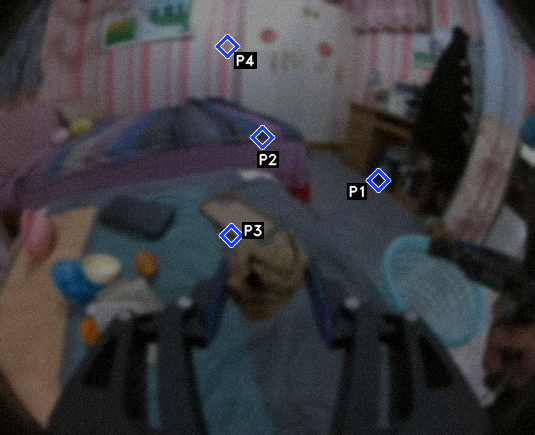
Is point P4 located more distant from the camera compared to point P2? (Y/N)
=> Y
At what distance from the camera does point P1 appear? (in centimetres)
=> 181 cm
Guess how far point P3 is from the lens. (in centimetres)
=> 31 cm
